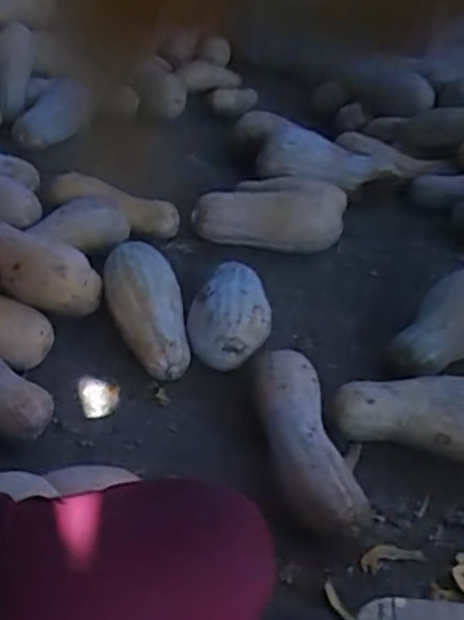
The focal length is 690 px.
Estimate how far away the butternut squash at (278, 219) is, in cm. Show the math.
Endpoints: (196, 201), (343, 222)
True size ≈ 35.5 cm
Size in the image = √((343 − 196)² + (222 − 201)²) = 148 px
Depth = focal length × true size ÷ size in the image = 690 × 35.5 ÷ 148 = 165.5 cm
